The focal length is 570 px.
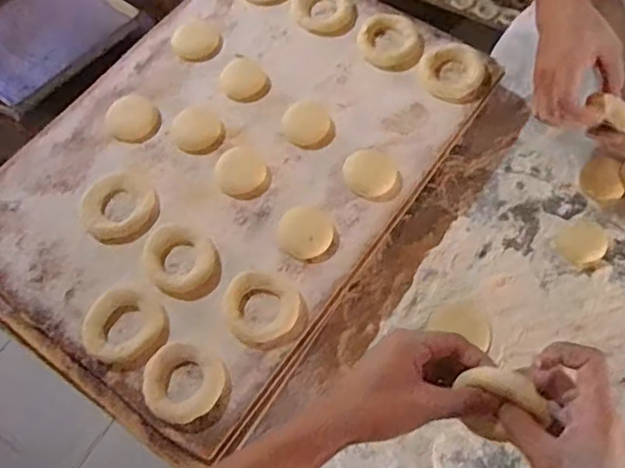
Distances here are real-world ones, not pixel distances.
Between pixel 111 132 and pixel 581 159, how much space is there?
591 millimetres

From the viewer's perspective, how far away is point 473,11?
1795 mm

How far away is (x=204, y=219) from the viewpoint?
25.23 inches

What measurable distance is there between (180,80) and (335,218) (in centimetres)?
28.0

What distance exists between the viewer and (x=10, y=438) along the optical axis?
5.144ft

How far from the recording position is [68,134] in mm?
707

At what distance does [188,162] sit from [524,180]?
41.8 cm

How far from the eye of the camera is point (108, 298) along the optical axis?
60.0 centimetres

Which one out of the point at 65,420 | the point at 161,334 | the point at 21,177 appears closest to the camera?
the point at 161,334

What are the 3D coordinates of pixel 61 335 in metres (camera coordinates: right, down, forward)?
(-0.263, 0.107, 0.598)

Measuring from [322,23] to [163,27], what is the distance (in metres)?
0.215

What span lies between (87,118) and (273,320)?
14.22 inches

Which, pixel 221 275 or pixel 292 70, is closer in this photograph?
pixel 221 275

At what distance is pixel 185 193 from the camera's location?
2.165ft

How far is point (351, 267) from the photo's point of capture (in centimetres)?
62.3

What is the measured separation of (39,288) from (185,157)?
0.717 ft

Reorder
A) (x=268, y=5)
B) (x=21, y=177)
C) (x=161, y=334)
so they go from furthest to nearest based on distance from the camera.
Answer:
(x=268, y=5)
(x=21, y=177)
(x=161, y=334)

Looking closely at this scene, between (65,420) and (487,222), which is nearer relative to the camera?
(487,222)

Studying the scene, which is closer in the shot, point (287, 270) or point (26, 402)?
point (287, 270)

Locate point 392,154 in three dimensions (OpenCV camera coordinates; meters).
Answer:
(0.094, -0.093, 0.668)

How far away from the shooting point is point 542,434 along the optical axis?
39.9cm

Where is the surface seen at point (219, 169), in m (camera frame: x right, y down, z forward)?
(-0.109, -0.075, 0.668)

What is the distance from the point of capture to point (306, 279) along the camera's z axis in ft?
2.025
